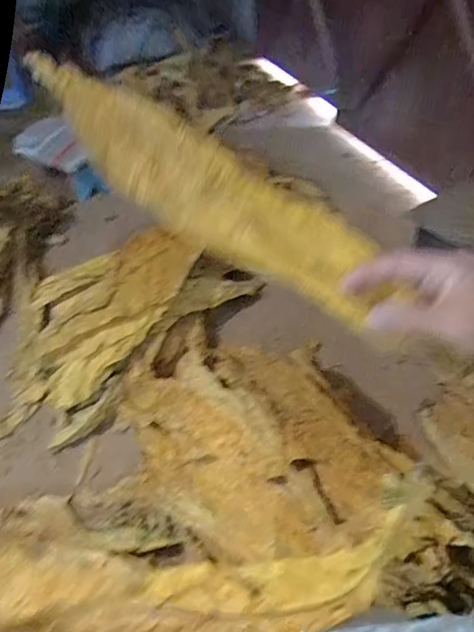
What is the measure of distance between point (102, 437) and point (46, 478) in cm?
11.8

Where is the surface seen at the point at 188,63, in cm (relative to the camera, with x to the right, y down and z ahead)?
(-19.7, -103.1, 197.3)

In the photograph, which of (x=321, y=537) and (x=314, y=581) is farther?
(x=321, y=537)

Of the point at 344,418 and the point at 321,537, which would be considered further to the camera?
the point at 344,418

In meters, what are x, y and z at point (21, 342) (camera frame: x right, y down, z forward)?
(-0.495, 0.061, 1.111)

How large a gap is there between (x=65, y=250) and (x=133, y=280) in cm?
48.4

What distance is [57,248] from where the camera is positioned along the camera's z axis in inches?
55.71

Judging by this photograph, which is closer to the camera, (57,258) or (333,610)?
(333,610)

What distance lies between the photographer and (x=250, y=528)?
655 millimetres

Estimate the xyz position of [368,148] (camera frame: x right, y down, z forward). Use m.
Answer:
(0.459, -0.585, 1.693)

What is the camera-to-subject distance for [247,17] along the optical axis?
2443mm

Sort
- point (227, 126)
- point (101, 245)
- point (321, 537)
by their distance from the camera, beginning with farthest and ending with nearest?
point (227, 126) > point (101, 245) > point (321, 537)

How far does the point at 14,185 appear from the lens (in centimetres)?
134.6

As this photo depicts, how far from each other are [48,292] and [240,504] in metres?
0.606

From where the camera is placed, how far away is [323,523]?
583mm

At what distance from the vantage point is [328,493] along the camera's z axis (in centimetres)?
58.7

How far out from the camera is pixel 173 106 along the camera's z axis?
2.097 m

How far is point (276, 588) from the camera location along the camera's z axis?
0.913ft

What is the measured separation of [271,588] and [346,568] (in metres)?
0.046

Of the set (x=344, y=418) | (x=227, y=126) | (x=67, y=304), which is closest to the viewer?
(x=344, y=418)

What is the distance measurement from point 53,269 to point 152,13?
1.790m

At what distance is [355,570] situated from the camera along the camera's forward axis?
28.5cm

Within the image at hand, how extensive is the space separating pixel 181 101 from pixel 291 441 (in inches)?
73.61
